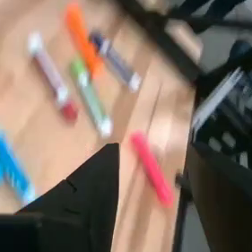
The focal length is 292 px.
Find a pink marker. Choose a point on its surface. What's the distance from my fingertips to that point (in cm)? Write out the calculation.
Where the fingertips would meet: pixel (157, 157), depth ≈ 11.0 cm
Pink marker: pixel (151, 169), depth ≈ 44.4 cm
Forward = object depth − fingertip depth = 44.4 − 11.0 = 33.4 cm
Right of the fingertips ≈ 2.2 cm
Down from the fingertips ≈ 7.7 cm
Distance = √(forward² + right² + down²) = √(33.4² + 2.2² + 7.7²) = 34.3 cm
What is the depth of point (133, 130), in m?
0.470
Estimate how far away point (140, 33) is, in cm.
60.7
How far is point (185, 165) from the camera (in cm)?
53.0
